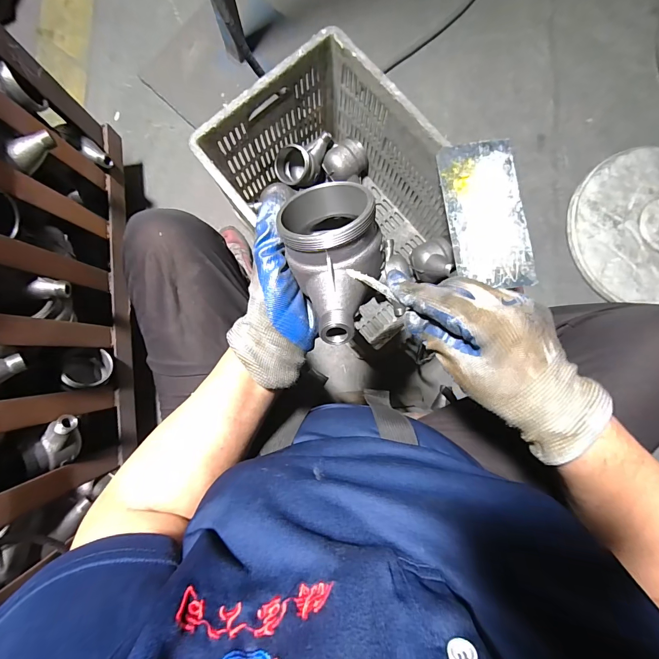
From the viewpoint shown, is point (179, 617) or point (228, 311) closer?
point (179, 617)

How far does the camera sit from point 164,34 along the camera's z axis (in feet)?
2.687

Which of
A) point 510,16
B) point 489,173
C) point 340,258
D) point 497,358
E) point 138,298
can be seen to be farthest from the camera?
point 510,16

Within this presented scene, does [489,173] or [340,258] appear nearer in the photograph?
[340,258]

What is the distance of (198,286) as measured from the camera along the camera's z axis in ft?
1.189

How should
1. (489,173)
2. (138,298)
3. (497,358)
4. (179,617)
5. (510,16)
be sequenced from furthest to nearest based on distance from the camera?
(510,16)
(489,173)
(138,298)
(497,358)
(179,617)

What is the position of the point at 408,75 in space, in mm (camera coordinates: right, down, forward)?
(190, -615, 839)

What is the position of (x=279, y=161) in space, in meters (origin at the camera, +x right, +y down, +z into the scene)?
(-0.109, -0.360, 0.737)

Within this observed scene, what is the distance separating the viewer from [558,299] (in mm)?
823

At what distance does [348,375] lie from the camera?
0.794 m

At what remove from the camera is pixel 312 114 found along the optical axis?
70.2cm

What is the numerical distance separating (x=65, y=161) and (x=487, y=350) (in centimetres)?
70.4

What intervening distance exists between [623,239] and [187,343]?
92.5 cm

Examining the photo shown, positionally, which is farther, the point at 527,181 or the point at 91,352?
the point at 527,181

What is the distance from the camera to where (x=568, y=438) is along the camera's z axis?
0.218 m

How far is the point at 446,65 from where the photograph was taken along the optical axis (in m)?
0.832

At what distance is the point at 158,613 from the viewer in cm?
14.2

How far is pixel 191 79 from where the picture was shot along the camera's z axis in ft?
2.650

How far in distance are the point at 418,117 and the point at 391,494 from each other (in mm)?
562

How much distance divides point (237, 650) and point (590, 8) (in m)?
1.280

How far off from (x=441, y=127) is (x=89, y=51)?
2.865 ft

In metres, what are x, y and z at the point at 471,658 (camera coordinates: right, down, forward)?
(0.057, 0.132, 0.142)

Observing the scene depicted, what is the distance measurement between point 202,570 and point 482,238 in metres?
0.539
